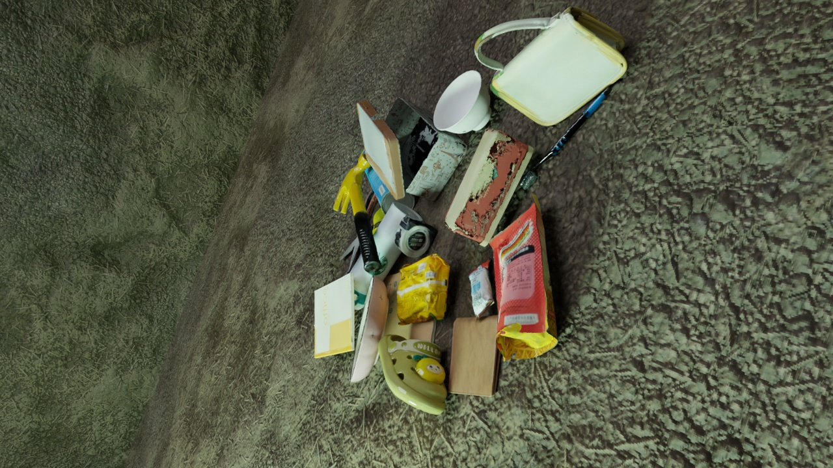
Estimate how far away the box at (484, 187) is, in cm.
91.8
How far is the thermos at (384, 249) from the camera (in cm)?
115.8
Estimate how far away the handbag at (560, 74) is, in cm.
81.8
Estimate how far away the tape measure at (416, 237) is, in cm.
108.1
